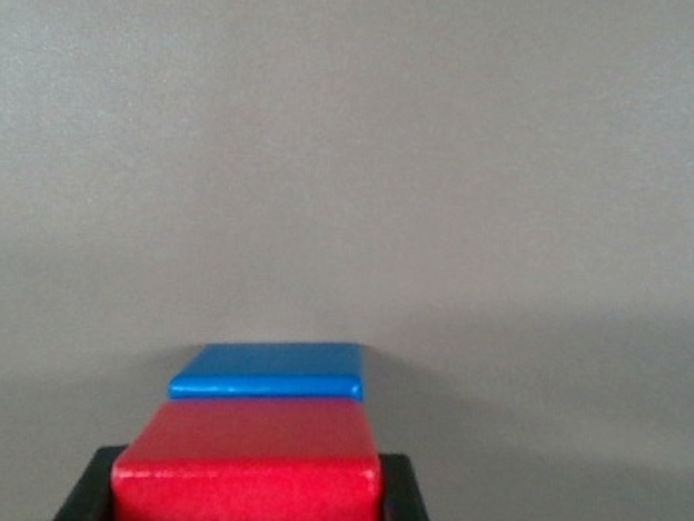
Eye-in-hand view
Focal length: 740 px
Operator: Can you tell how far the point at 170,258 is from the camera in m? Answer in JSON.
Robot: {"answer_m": 0.23}
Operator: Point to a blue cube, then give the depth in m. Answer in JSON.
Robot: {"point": [269, 371], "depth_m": 0.19}
